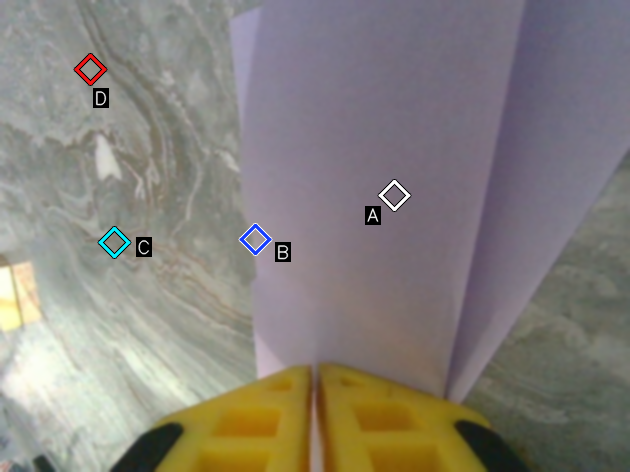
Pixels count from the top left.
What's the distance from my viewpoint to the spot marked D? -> About 13.9 centimeters
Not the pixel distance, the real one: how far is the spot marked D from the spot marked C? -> About 6.7 centimeters
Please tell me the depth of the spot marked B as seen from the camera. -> About 9.9 centimeters
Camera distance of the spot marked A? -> About 7.0 centimeters
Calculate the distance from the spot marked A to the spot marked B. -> About 4.3 centimeters
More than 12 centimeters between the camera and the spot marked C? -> Yes
